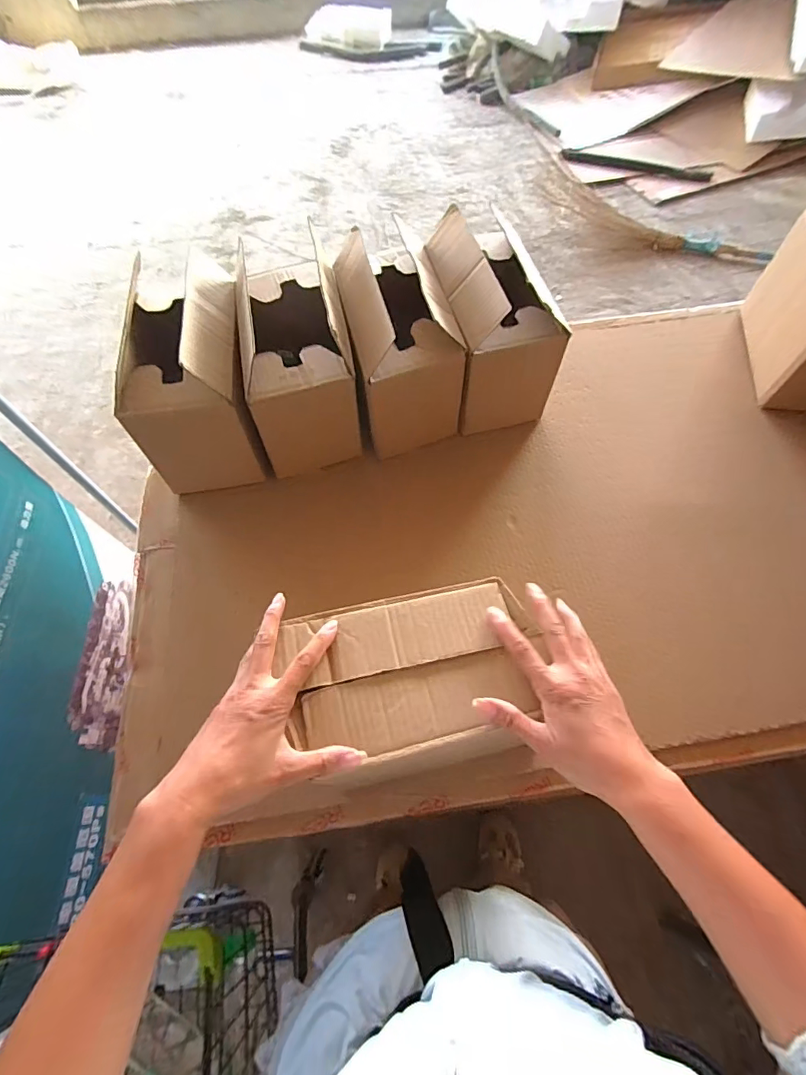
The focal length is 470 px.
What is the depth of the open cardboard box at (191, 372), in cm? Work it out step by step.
Endpoints: (139, 255), (183, 495)
Physical size ≈ 32.4 cm
Size in the image = sqrt((183 - 139)^2 + (495 - 255)^2) = 244 px
Distance = focal length * physical size / size in the image = 470 * 32.4 / 244 = 62.4 cm
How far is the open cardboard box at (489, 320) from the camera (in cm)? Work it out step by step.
Endpoints: (455, 205), (497, 430)
Physical size ≈ 33.2 cm
Size in the image = sqrt((497 - 455)^2 + (430 - 205)^2) = 229 px
Distance = focal length * physical size / size in the image = 470 * 33.2 / 229 = 68.1 cm
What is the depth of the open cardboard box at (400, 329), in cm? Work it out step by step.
Endpoints: (357, 228), (407, 452)
Physical size ≈ 32.3 cm
Size in the image = sqrt((407 - 357)^2 + (452 - 228)^2) = 230 px
Distance = focal length * physical size / size in the image = 470 * 32.3 / 230 = 66.0 cm
